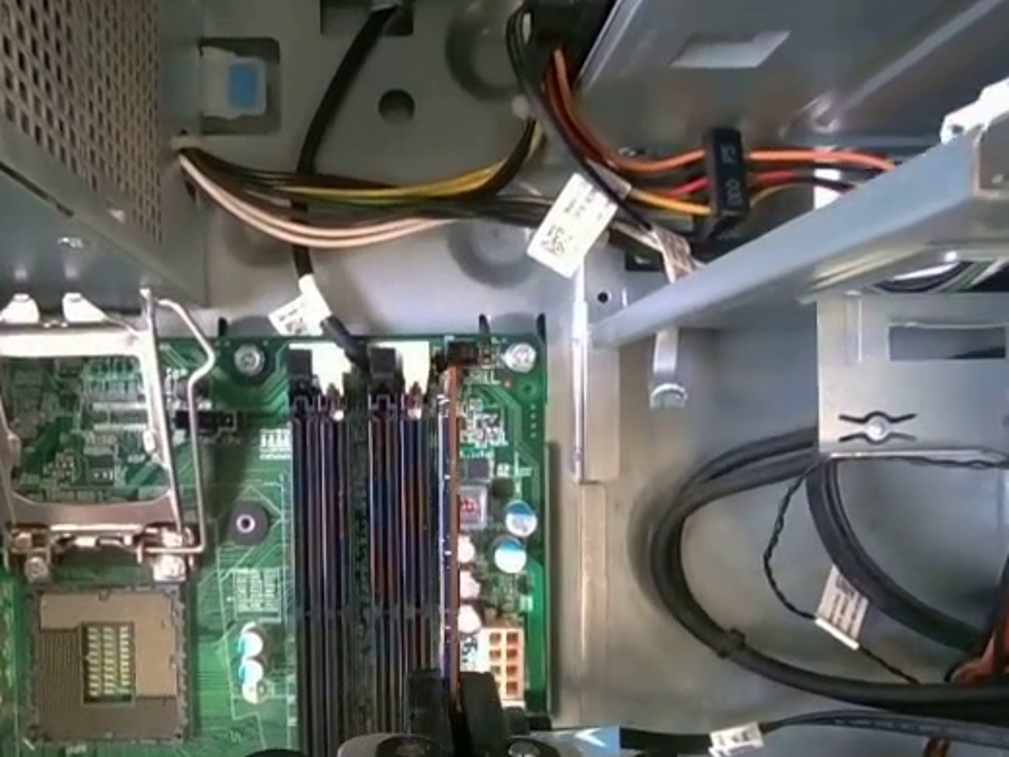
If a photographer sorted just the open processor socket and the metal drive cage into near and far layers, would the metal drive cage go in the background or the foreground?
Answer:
The foreground
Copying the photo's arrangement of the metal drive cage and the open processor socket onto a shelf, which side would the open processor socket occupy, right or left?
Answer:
Left
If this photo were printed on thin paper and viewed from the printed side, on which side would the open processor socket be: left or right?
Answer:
Left
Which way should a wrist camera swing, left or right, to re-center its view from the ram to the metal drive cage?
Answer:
Right
